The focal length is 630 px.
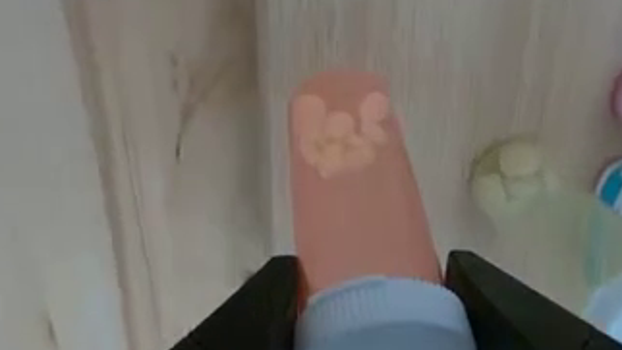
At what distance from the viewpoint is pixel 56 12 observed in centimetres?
16.7

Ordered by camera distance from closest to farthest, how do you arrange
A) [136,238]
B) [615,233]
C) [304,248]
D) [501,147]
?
[304,248] → [615,233] → [501,147] → [136,238]

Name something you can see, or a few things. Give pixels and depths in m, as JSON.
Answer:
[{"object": "pinkish-orange bottle", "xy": [352, 192], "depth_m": 0.107}]

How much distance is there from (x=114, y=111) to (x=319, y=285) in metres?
0.114

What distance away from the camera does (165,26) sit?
0.578 feet

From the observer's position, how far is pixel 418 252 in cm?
9.8

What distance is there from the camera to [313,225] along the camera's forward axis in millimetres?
106

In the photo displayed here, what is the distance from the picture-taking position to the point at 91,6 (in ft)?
0.553

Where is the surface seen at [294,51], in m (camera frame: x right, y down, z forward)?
(-0.004, -0.028, 0.141)

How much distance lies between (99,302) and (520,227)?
146 mm

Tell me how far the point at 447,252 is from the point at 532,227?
0.121 ft

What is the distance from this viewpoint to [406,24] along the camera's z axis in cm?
14.4

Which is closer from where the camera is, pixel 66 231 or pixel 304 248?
pixel 304 248

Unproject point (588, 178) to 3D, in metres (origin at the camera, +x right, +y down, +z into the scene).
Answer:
(0.079, 0.001, 0.179)

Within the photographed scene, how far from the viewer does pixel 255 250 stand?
0.225 m

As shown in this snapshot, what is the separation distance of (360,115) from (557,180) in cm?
6.3

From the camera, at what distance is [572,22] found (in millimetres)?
154

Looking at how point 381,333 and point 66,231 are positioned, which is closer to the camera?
point 381,333
